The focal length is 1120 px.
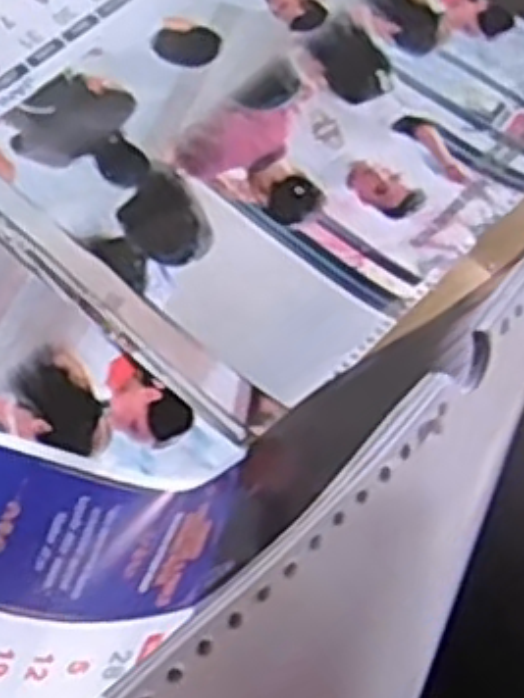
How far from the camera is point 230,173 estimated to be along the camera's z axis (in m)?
0.783

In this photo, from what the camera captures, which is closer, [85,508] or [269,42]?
[85,508]

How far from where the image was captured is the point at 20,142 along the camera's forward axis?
2.557 feet

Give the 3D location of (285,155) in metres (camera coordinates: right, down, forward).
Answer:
(0.016, -0.136, 0.796)

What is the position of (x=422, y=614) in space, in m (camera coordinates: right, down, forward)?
(0.043, 0.072, 0.305)

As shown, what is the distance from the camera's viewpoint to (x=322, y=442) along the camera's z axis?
22.25 inches

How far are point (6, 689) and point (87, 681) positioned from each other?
5.2 centimetres

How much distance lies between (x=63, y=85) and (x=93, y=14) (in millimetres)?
73

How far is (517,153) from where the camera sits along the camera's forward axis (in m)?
0.806

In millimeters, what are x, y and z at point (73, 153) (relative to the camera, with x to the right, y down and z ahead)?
(-131, -136, 778)

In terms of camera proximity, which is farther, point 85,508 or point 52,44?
point 52,44

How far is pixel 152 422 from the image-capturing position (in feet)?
2.231

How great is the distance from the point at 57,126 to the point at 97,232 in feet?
0.316

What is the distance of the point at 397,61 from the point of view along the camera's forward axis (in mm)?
847

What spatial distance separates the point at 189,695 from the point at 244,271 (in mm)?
531

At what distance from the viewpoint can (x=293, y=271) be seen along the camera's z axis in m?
0.743

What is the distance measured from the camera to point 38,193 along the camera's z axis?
2.482 ft

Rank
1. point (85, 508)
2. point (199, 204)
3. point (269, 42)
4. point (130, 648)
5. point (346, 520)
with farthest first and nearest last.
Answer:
point (269, 42), point (199, 204), point (85, 508), point (130, 648), point (346, 520)

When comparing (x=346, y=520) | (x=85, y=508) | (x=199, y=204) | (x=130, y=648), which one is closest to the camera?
(x=346, y=520)

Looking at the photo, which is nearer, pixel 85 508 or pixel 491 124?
pixel 85 508

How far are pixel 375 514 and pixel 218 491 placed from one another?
0.358 meters

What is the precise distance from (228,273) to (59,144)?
0.158 m

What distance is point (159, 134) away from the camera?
79.5 centimetres
